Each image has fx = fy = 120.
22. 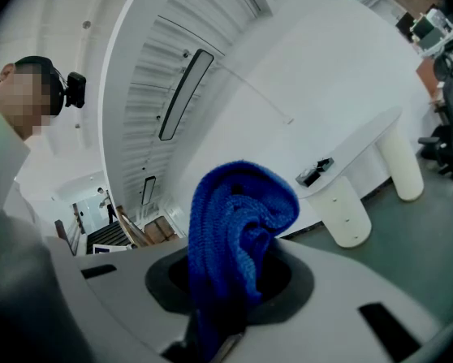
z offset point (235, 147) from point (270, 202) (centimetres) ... 152
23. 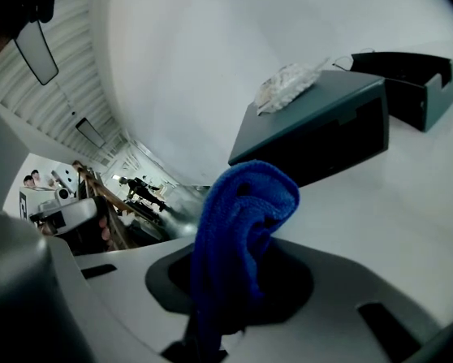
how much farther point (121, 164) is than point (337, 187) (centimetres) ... 321
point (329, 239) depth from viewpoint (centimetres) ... 7
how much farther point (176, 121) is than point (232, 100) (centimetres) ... 42
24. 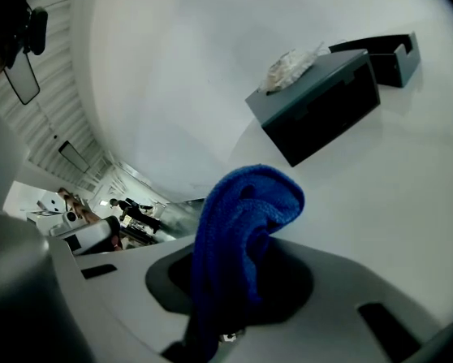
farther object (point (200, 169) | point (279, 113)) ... point (200, 169)
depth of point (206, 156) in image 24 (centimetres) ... 99
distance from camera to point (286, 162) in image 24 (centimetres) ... 15
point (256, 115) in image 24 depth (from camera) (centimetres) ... 13
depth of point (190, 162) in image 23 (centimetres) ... 162
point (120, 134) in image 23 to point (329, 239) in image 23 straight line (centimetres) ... 419
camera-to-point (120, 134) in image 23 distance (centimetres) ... 264
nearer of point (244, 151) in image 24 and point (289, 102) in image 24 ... point (289, 102) in image 24
